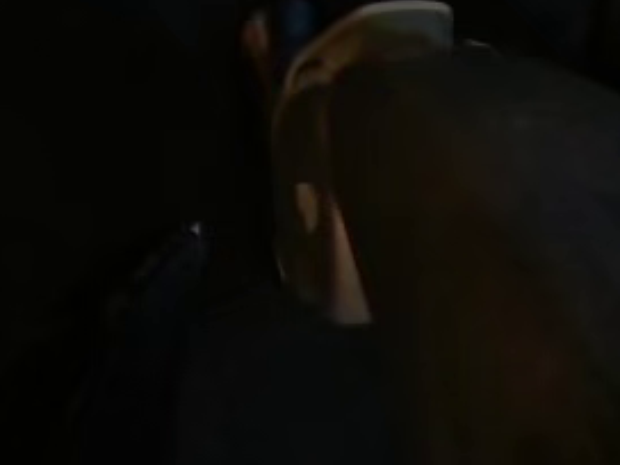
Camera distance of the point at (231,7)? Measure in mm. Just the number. 554
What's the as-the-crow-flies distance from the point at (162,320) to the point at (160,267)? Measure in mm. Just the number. 6
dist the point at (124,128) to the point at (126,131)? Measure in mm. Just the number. 2
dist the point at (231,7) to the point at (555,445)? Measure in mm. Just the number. 485
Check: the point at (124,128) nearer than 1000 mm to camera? Yes
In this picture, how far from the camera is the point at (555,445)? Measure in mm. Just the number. 101
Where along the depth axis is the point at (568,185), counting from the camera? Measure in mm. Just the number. 134
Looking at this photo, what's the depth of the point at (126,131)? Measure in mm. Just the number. 556
